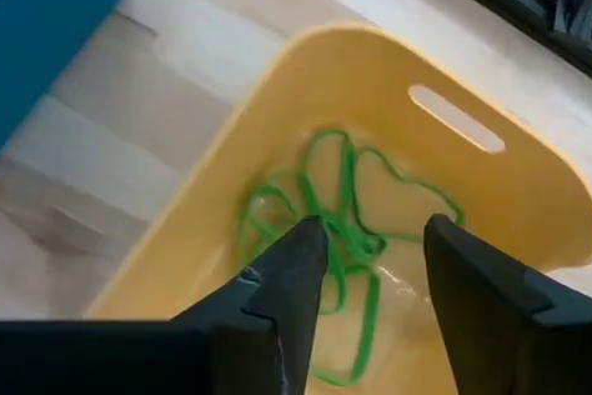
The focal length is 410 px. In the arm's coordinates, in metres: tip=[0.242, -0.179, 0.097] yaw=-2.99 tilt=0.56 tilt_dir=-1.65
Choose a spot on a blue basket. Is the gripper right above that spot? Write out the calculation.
Blue basket: at (18, 43)
Where the gripper would land: (334, 239)
Error right in the image ≈ -0.133 m
Error up in the image ≈ 0.076 m
Image right, in the arm's axes = (cos(yaw), sin(yaw)) = (cos(-2.99), sin(-2.99)) = (-0.989, -0.151)
Image up, in the arm's axes = (-sin(yaw), cos(yaw)) = (0.151, -0.989)
Move = error right × image right + error up × image up = -0.133 × (-0.989, -0.151) + 0.076 × (0.151, -0.989) = (0.143, -0.055) m
Target = tip + move = (0.242, -0.179) + (0.143, -0.055) = (0.385, -0.234) m
Distance to move = √(0.143² + (-0.055)²) = 0.153 m
Lined up (within 0.02 m)? 0.153 ≥ 0.02, so no
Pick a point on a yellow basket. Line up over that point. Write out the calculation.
Yellow basket: at (340, 78)
Where the gripper would land: (334, 239)
Error right in the image ≈ -0.004 m
Error up in the image ≈ 0.069 m
Image right, in the arm's axes = (cos(yaw), sin(yaw)) = (cos(-2.99), sin(-2.99)) = (-0.989, -0.151)
Image up, in the arm's axes = (-sin(yaw), cos(yaw)) = (0.151, -0.989)
Move = error right × image right + error up × image up = -0.004 × (-0.989, -0.151) + 0.069 × (0.151, -0.989) = (0.014, -0.068) m
Target = tip + move = (0.242, -0.179) + (0.014, -0.068) = (0.256, -0.247) m
Distance to move = √(0.014² + (-0.068)²) = 0.069 m
Already lined up (within 0.02 m)? 0.069 ≥ 0.02, so no
